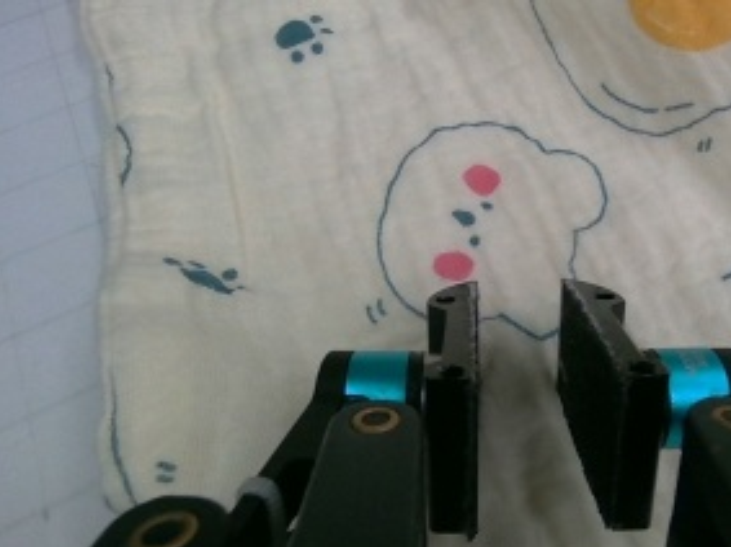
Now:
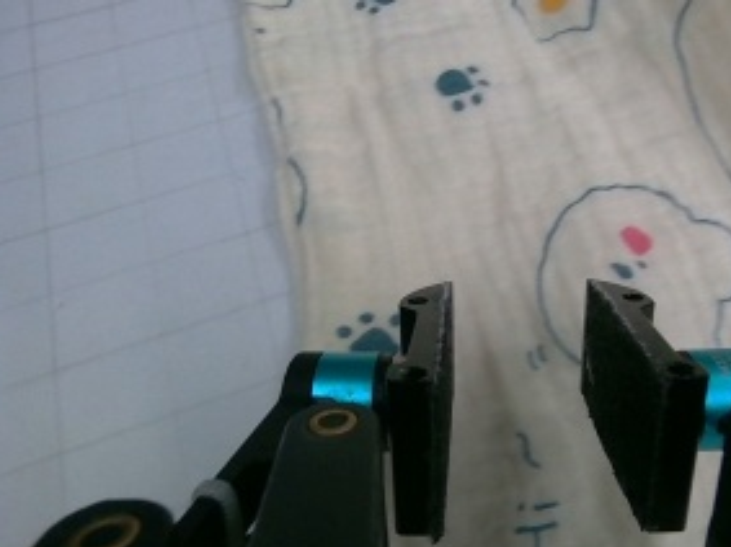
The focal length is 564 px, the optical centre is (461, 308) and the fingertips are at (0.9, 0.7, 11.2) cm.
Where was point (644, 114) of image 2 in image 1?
[493, 45]
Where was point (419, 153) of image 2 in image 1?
[257, 110]
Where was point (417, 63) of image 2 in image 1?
[257, 17]
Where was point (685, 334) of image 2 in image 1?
[537, 269]
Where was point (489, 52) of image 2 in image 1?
[336, 1]
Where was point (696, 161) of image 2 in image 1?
[548, 90]
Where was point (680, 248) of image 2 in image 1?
[531, 183]
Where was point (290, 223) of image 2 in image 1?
[115, 185]
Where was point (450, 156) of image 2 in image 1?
[289, 110]
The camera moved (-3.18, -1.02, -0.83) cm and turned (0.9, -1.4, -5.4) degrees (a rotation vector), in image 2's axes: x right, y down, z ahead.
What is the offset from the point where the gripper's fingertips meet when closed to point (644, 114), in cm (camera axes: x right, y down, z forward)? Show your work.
In image 1: (493, 45)
Lens distortion: small
With the camera's turn undone = (493, 45) rotated by (-0.9, 1.4, 5.4) degrees = (531, 60)
Parallax in x = 531 − 644 = -113 px
Pixels from centre = 531 − 461 = 70 px
Depth = (focal length × move right − pixels from centre × move ahead) ÷ parallax = (564 × (-3.18) − 70 × (-0.83)) ÷ (-113) = (-1793.52 − (-58.1)) ÷ (-113) = -1735.42 ÷ (-113) = 15.4 cm
Right of the camera = (x − centre x) × depth ÷ focal length = (644 − 461) × 15.4 ÷ 564 = 5.0 cm
Down from the camera = (y − centre y) × depth ÷ focal length = (114 − 308) × 15.4 ÷ 564 = -5.3 cm
From the fingertips = (right, down, depth) − fingertips = (5.0, -5.3, 15.4) − (0.9, 0.7, 11.2) = (4.1, -6.0, 4.2) cm
Between the fingers? no
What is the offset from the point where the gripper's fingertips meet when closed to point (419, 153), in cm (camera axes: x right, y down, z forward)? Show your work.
In image 1: (257, 110)
Lens distortion: small
With the camera's turn undone = (257, 110) rotated by (-0.9, 1.4, 5.4) degrees = (292, 104)
Parallax in x = 292 − 419 = -127 px
Pixels from centre = 292 − 461 = -169 px
Depth = (focal length × move right − pixels from centre × move ahead) ÷ parallax = (564 × (-3.18) − (-169) × (-0.83)) ÷ (-127) = (-1793.52 − 140.27) ÷ (-127) = -1933.79 ÷ (-127) = 15.2 cm
Right of the camera = (x − centre x) × depth ÷ focal length = (419 − 461) × 15.2 ÷ 564 = -1.1 cm
Down from the camera = (y − centre y) × depth ÷ focal length = (153 − 308) × 15.2 ÷ 564 = -4.2 cm
From the fingertips = (right, down, depth) − fingertips = (-1.1, -4.2, 15.2) − (0.9, 0.7, 11.2) = (-2.0, -4.9, 4.0) cm
Between the fingers? no
